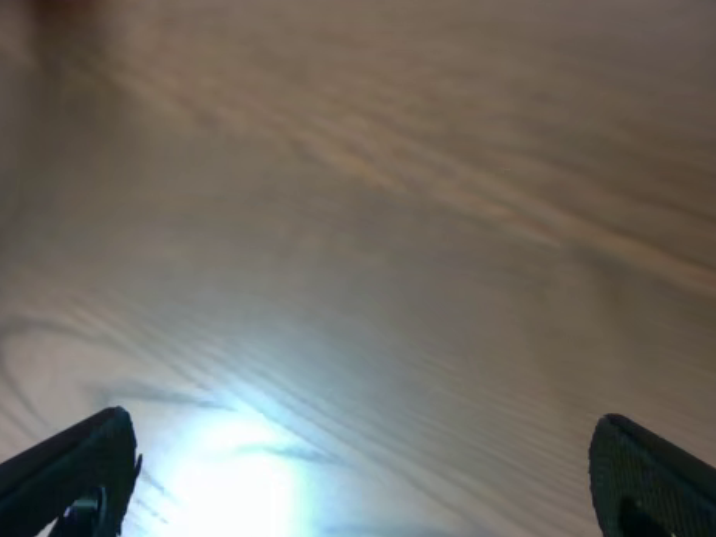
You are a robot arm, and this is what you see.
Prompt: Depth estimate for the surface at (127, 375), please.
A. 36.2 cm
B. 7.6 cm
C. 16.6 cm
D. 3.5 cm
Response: A.

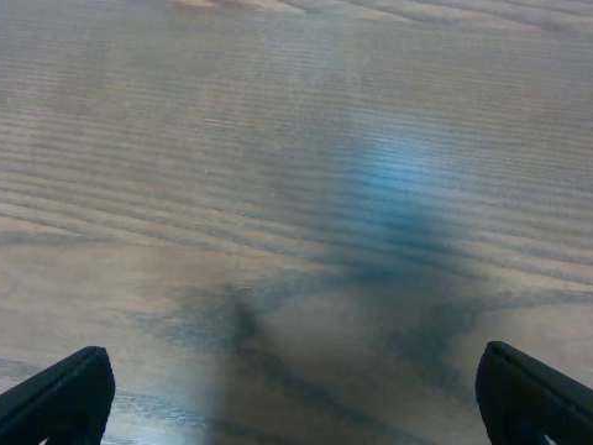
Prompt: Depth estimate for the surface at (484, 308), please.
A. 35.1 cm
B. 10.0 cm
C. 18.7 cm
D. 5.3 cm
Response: C.

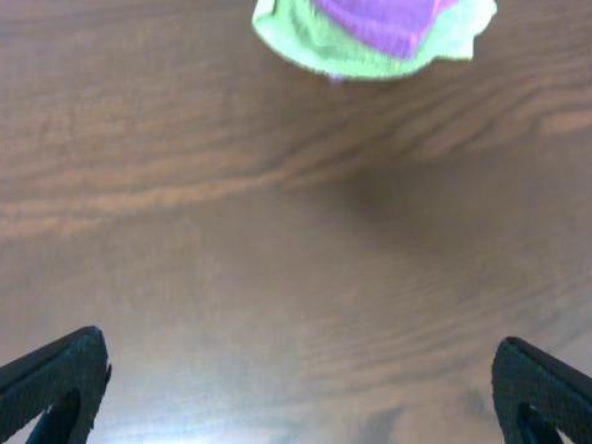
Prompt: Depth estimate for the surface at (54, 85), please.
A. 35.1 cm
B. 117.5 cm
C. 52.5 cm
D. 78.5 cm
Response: A.

